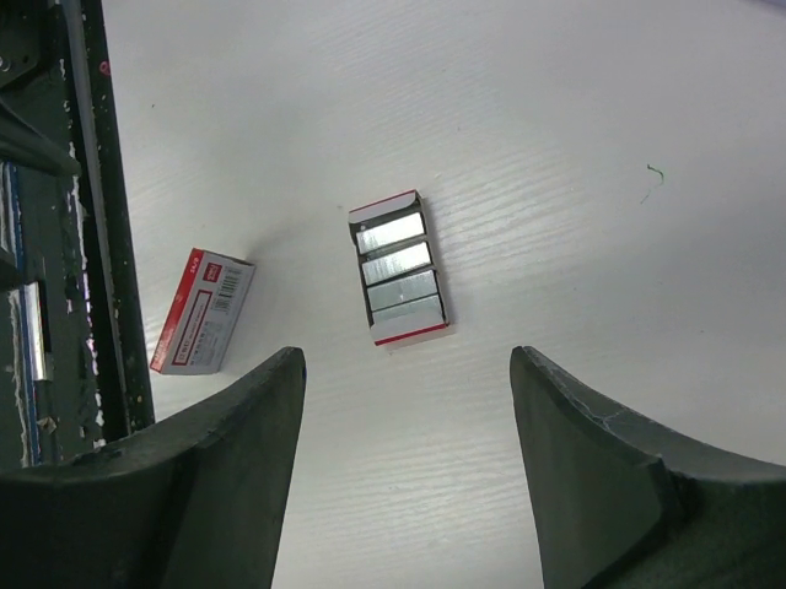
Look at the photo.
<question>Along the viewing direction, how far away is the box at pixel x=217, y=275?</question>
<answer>It's 11.2 in away.</answer>
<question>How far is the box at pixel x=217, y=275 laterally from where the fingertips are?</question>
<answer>Should be 4.1 in to the left.</answer>
